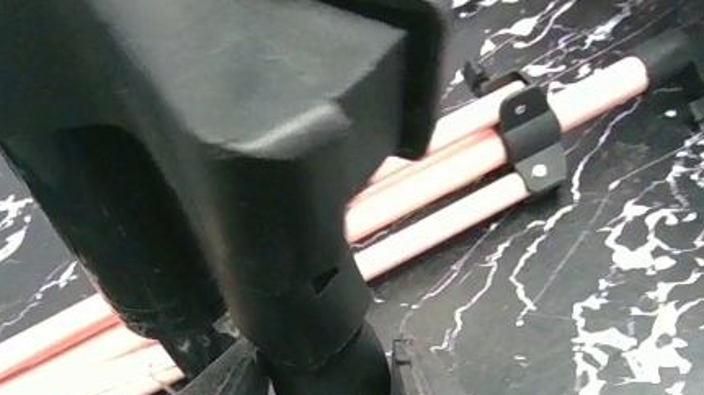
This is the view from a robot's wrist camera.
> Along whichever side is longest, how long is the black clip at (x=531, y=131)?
0.049 m
